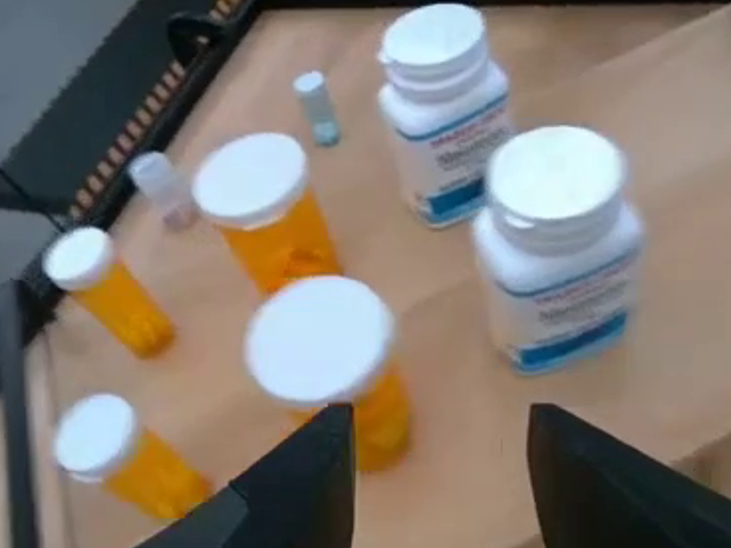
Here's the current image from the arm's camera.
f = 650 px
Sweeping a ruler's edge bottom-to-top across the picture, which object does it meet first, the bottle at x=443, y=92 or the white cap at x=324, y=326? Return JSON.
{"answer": "the white cap"}

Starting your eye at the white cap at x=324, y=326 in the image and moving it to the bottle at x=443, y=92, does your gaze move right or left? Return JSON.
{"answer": "right"}

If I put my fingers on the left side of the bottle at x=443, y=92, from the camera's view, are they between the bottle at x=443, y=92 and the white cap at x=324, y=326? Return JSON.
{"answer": "yes"}

